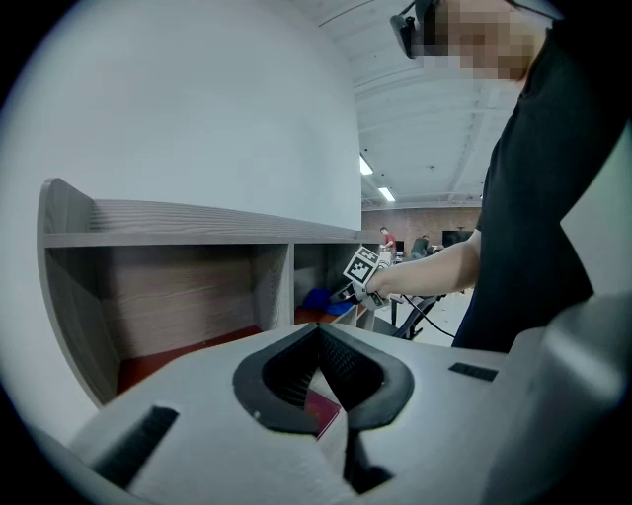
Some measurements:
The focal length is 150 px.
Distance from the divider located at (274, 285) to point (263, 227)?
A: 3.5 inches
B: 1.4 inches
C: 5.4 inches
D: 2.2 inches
C
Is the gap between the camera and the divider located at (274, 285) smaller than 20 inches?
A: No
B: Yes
B
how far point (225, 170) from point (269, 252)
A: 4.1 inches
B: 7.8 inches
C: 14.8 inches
B
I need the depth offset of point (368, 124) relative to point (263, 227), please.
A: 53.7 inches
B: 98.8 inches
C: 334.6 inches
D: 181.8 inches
A
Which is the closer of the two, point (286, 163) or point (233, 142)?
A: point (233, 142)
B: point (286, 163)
A
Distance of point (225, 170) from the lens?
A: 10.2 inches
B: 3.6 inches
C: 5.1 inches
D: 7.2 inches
A
